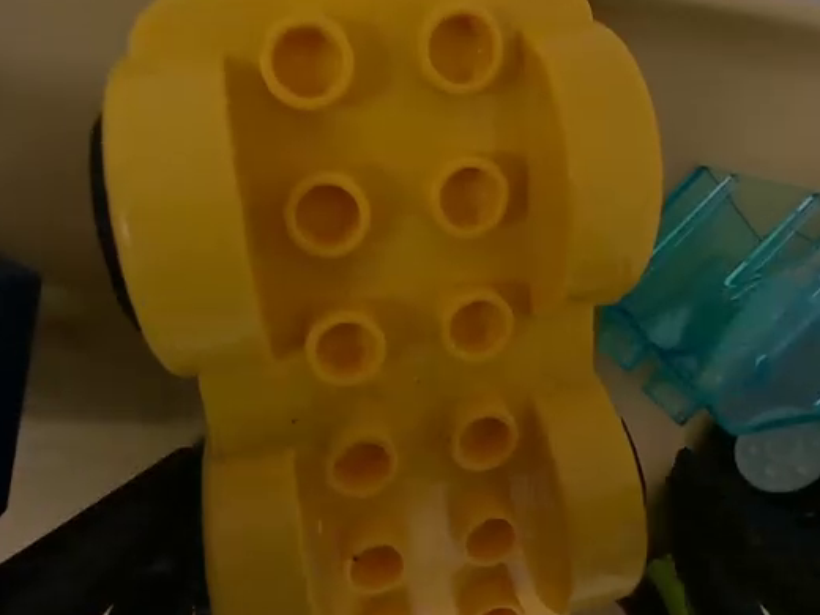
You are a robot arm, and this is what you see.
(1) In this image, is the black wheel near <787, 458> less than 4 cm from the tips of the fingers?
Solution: no
